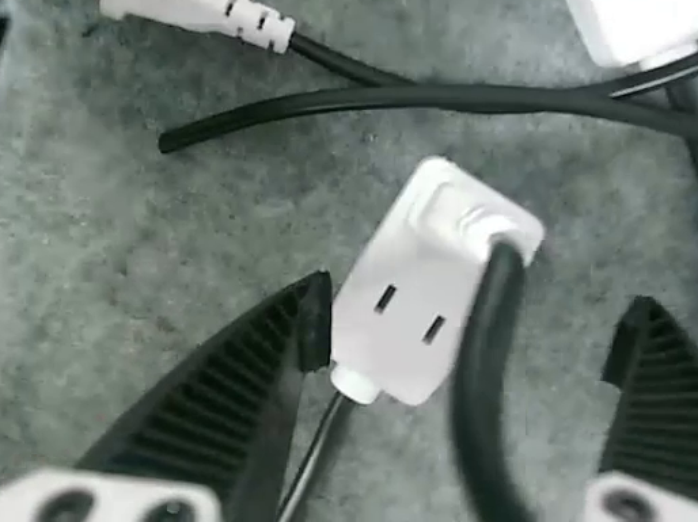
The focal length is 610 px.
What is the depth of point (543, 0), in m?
0.140
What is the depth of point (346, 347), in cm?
13.3
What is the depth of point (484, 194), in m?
0.129
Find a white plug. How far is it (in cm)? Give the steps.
Location: (405, 298)
Opposite edges: (352, 397), (491, 188)
Size in the image = √((491 − 352)² + (397 − 188)²) = 251 px
Real size ≈ 5.7 cm
Depth = focal length × real size ÷ size in the image = 610 × 5.7 ÷ 251 = 13.9 cm
